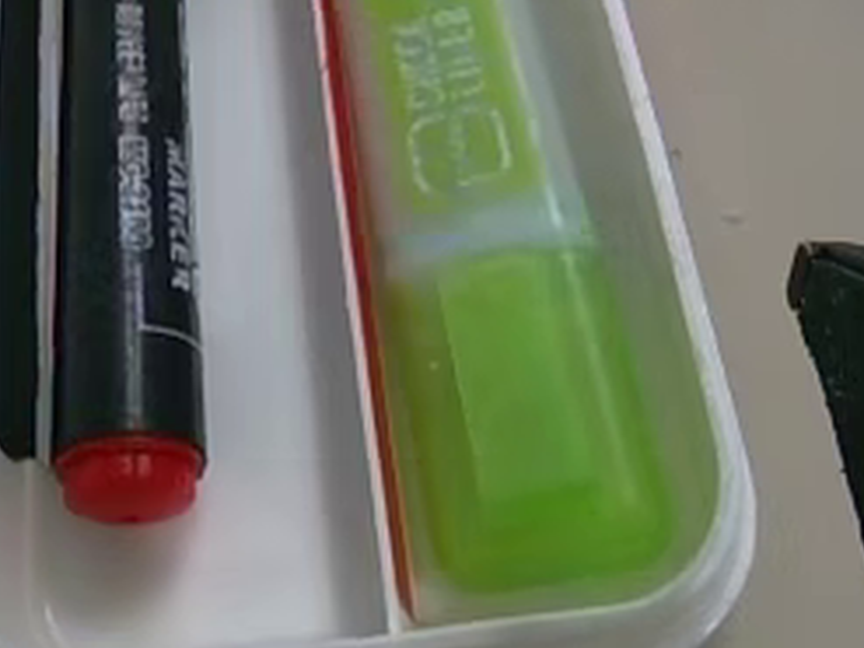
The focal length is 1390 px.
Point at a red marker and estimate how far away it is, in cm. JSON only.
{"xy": [124, 408], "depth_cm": 16.3}
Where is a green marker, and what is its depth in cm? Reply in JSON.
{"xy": [529, 467], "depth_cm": 14.9}
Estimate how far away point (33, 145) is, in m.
0.194
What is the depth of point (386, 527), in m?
0.152
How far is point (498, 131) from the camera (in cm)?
17.2
